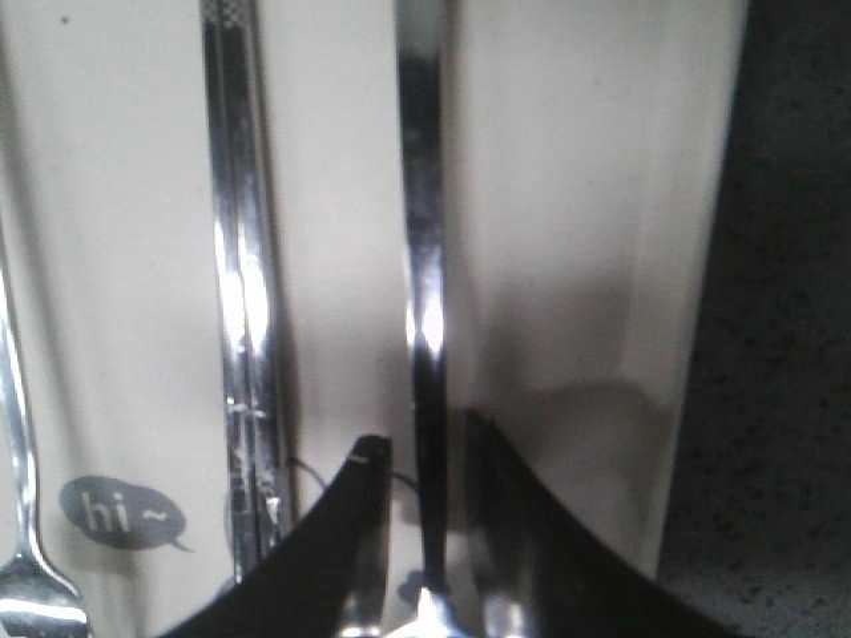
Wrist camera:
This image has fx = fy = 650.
Q1. Would the hand remain short of the utensil at (x=430, y=209) following a 3 centimeters forward move along its axis?
A1. no

